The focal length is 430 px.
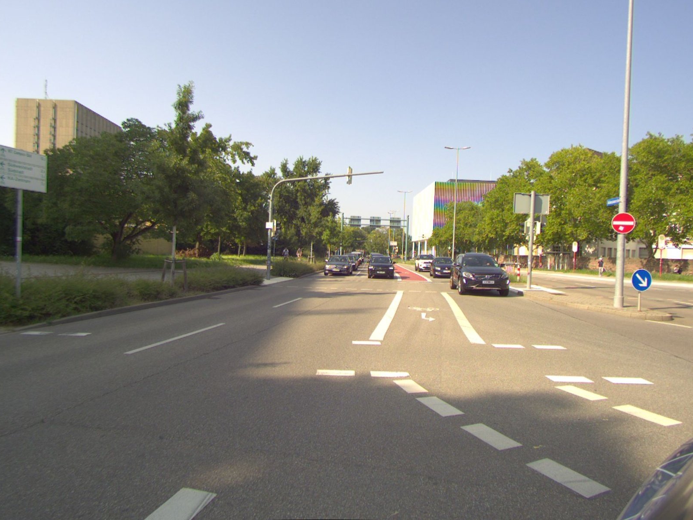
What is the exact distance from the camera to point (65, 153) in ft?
69.7

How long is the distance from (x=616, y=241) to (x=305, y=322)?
86.8 meters

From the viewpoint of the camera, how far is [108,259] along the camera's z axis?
937 inches

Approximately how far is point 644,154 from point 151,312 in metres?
60.0

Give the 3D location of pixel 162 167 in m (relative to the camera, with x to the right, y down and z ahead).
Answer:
(-5.73, -2.78, 13.07)

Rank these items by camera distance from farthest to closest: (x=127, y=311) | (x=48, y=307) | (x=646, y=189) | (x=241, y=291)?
(x=646, y=189) > (x=241, y=291) > (x=127, y=311) > (x=48, y=307)

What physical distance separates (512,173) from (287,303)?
76.9 m

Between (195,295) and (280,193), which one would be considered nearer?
(195,295)

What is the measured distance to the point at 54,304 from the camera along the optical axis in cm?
876

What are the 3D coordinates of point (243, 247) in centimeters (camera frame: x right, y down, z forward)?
(-1393, -161, 5738)

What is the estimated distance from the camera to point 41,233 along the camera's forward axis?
2650 centimetres

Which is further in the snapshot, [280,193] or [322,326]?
[280,193]

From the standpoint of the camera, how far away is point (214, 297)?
14117mm

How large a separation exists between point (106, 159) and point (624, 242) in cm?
8734

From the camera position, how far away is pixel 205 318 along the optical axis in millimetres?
9608

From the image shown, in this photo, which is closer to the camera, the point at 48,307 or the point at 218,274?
the point at 48,307

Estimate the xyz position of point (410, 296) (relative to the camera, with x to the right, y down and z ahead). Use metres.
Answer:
(2.30, 1.28, 15.79)

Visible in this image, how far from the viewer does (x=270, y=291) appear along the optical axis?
54.4 ft

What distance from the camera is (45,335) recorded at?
288 inches

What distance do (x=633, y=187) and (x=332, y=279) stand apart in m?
52.2

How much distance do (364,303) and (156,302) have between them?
20.0 feet

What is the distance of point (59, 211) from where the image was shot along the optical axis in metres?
19.9

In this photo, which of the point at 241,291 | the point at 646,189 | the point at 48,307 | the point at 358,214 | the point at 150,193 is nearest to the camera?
the point at 48,307
